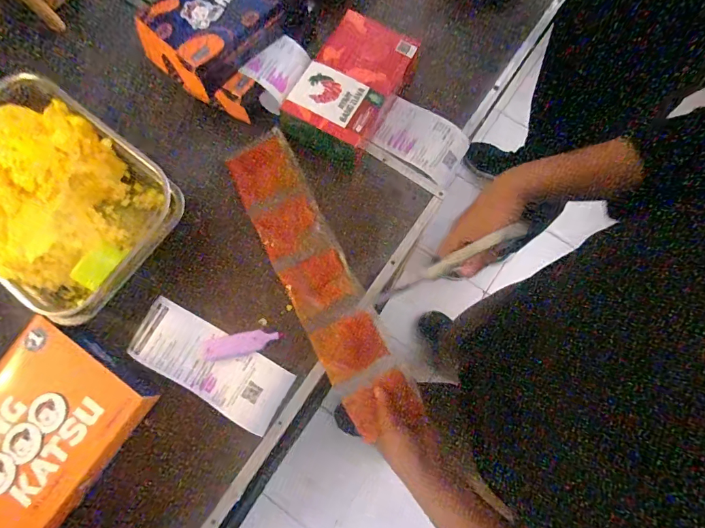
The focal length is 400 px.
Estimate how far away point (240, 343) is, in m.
0.476
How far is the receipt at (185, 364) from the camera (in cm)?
47.9
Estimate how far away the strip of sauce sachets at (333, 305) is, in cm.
49.2
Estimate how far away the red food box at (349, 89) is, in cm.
52.4
